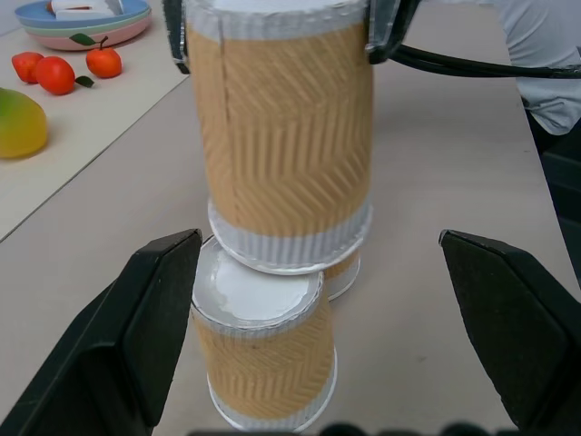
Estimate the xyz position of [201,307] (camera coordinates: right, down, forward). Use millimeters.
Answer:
(-31, 30, 124)

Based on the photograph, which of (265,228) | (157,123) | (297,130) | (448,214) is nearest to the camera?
(297,130)

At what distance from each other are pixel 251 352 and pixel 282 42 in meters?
0.10

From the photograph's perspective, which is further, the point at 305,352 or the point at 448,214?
the point at 448,214

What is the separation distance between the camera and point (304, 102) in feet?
0.30

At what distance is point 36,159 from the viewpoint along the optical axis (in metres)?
0.35

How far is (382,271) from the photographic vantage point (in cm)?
23.3

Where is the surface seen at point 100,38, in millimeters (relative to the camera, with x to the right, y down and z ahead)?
(-284, -272, 532)

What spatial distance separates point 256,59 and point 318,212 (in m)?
0.05

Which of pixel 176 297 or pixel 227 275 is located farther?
pixel 227 275

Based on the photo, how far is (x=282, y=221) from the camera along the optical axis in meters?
0.12

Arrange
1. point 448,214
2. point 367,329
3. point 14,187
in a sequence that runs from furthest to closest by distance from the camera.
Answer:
point 14,187, point 448,214, point 367,329

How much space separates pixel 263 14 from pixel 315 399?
15.5cm

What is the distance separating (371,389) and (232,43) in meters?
0.17

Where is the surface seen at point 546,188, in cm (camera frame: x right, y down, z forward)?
(20.3, -2.5, 28.2)

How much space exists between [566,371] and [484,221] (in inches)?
8.72

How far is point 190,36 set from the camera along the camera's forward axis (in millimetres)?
95

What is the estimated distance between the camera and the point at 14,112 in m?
0.33

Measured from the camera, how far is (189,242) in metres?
0.10

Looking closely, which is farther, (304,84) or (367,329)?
(367,329)

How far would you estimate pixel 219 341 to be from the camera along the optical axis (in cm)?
12.7

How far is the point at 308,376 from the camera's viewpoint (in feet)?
0.49
